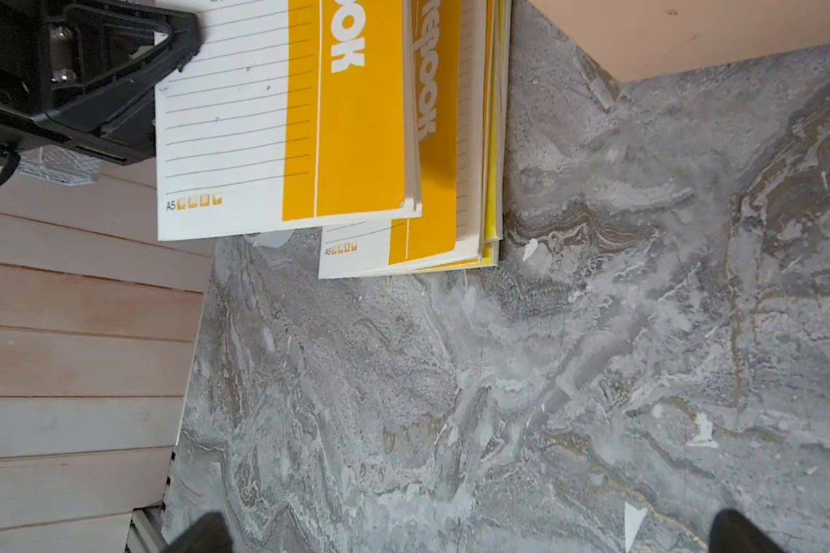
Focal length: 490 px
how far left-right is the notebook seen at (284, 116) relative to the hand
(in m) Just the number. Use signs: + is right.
-0.093
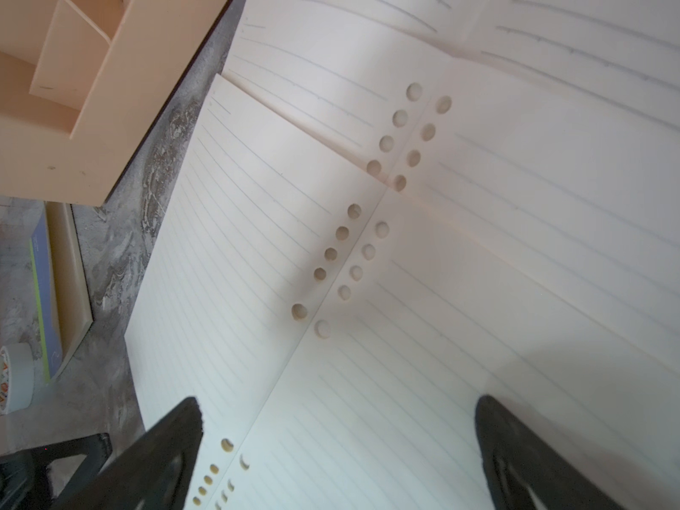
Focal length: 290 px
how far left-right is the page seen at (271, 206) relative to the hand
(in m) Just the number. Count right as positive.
-0.037
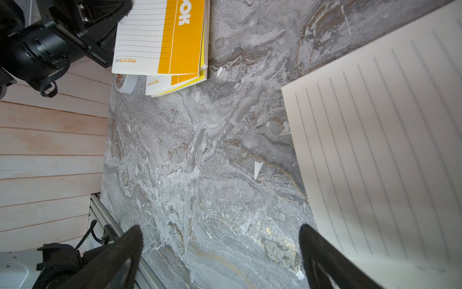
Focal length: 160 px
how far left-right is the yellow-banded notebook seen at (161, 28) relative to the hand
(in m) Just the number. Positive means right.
-0.090
